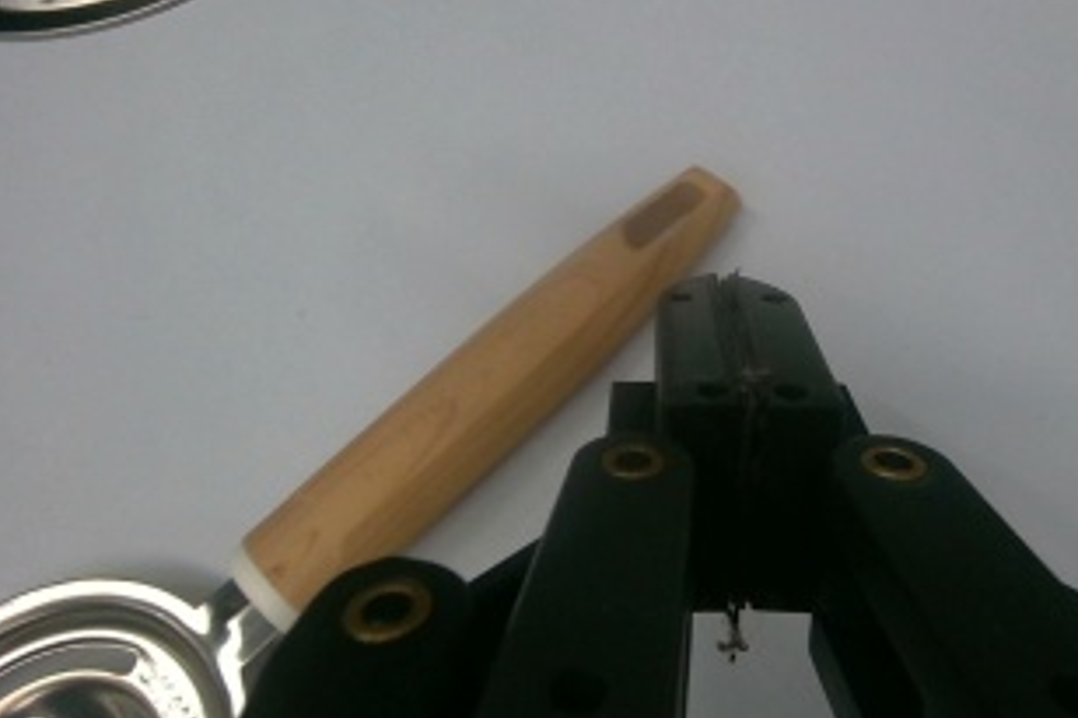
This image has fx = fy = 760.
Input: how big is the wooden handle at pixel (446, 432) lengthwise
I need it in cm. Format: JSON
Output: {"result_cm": 12.0}
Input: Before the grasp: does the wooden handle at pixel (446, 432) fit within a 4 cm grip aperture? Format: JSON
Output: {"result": true}
